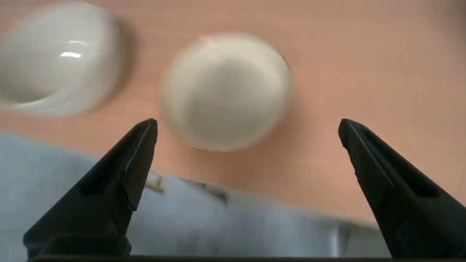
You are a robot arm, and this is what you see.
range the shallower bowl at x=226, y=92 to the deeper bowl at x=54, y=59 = 234 mm
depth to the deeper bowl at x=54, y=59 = 310 mm
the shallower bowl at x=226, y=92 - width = 143 mm
